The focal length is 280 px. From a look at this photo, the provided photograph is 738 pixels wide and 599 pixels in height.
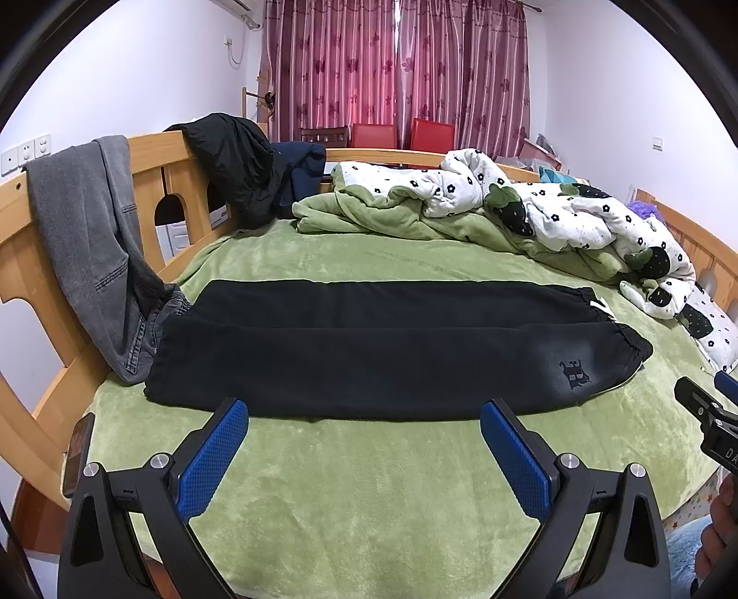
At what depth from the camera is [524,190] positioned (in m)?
0.798

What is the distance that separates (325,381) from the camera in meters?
0.374

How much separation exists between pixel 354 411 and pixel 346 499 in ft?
0.377

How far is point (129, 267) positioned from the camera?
1.213ft

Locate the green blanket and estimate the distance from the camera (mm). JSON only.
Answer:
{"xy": [369, 484], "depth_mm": 267}

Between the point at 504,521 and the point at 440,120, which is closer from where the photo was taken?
the point at 504,521

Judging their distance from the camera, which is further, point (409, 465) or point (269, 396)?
point (269, 396)

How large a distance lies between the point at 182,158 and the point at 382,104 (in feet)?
6.550

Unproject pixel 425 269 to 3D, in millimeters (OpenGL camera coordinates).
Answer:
(151, 126, -686)

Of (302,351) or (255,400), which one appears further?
(302,351)

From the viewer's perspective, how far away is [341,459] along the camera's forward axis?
29.1 centimetres

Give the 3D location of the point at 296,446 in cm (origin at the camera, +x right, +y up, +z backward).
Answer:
(-8.0, -14.8, -30.2)

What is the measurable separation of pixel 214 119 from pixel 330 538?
3.246ft

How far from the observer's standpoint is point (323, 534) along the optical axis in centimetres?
21.7

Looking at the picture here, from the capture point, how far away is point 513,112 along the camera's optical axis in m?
1.785

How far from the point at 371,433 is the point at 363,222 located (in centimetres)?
68.3

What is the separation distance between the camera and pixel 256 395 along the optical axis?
13.78 inches

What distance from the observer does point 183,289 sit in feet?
1.882
